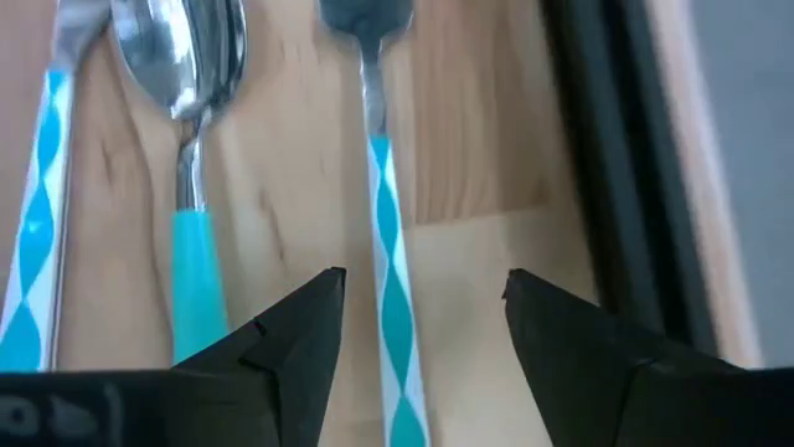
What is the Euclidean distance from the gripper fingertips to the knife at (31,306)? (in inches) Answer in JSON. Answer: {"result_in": 4.8}
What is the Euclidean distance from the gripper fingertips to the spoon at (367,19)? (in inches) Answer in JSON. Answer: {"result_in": 3.4}
